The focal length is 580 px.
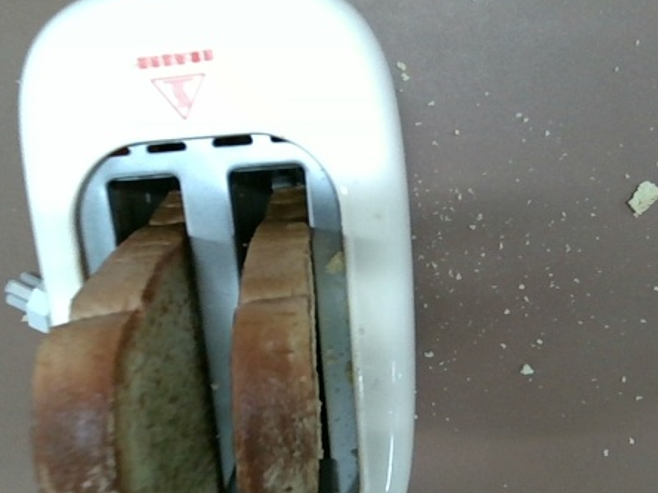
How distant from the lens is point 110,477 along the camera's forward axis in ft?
0.42

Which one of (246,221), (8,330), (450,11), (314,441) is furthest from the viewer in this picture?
(8,330)

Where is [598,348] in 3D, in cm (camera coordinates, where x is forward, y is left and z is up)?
(35.3, -16.7, -6.3)

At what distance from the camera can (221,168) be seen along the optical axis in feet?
0.61

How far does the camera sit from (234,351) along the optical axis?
13.1 cm

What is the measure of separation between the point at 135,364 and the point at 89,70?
93mm

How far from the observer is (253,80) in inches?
6.91

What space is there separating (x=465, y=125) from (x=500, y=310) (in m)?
0.11

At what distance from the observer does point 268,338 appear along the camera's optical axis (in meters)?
0.13

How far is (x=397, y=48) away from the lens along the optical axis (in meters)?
0.33

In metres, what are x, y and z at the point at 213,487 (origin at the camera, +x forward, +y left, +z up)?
(0.203, 0.042, -0.088)

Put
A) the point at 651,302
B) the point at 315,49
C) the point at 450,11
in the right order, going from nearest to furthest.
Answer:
the point at 315,49 < the point at 450,11 < the point at 651,302

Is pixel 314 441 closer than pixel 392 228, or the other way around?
pixel 314 441

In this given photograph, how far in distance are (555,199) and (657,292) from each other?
8.6cm

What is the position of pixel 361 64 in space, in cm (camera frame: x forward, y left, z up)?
(17.7, -1.0, 5.5)

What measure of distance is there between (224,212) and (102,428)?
84 mm

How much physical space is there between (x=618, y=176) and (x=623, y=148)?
1.6 centimetres

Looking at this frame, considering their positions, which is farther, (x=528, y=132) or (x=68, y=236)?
(x=528, y=132)

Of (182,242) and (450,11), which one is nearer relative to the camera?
(182,242)

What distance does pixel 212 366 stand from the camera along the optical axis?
202 mm

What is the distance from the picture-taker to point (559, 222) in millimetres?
339

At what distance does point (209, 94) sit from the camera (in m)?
0.18

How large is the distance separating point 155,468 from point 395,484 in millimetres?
95
